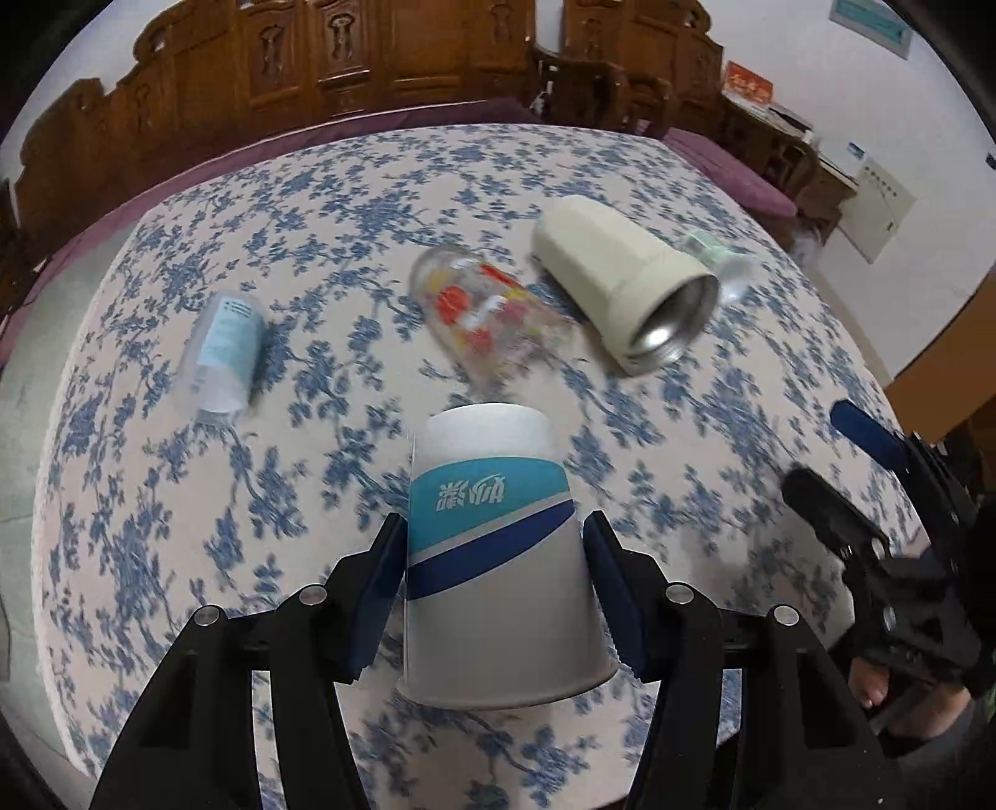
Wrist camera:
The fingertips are 7.4 cm off the table.
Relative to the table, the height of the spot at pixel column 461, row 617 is 10.5 cm.
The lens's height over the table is 20.5 cm.
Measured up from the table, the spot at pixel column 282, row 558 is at 0.0 cm.
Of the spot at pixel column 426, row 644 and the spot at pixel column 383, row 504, the spot at pixel column 426, row 644 is higher.
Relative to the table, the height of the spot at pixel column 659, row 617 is 12.7 cm.
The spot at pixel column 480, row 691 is 10.1 cm above the table.
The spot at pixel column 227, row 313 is 5.0 cm above the table.
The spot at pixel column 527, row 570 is 10.8 cm above the table.
